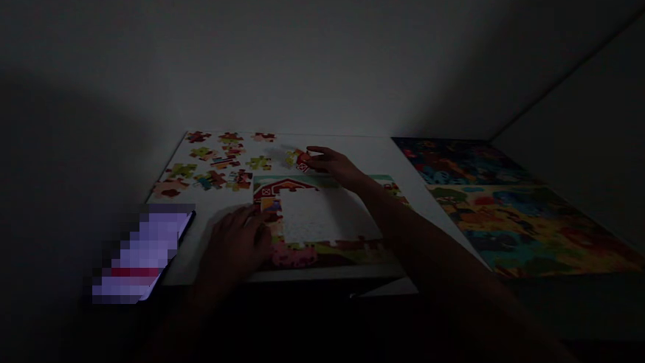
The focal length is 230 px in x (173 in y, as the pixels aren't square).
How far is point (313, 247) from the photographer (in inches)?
15.52

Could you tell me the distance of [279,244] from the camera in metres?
0.383

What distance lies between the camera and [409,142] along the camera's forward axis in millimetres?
708

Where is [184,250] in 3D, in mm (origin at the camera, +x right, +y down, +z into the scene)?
(-207, 137, 342)

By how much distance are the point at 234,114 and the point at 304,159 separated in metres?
0.297

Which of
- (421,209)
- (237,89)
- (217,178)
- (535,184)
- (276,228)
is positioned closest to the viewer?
(276,228)

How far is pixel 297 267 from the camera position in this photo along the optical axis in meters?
0.365

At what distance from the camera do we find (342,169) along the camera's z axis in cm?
43.7

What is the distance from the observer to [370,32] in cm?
61.4

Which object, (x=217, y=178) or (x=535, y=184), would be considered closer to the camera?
(x=217, y=178)

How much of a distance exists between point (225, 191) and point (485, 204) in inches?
21.58

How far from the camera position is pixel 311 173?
1.621ft

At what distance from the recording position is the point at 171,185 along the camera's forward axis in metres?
0.424

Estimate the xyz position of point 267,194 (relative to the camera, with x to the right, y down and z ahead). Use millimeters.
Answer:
(-111, 32, 454)

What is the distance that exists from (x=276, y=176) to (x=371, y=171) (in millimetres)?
232

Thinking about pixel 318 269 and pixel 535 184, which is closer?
pixel 318 269

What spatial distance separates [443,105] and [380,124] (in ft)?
0.674

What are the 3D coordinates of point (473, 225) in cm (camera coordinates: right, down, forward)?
(28.1, 10.5, 50.5)

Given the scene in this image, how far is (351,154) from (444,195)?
0.775 feet

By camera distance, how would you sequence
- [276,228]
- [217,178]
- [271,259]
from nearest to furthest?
[271,259], [276,228], [217,178]

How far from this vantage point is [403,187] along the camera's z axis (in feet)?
1.801

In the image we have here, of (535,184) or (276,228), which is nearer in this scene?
(276,228)

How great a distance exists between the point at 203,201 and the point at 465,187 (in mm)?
579
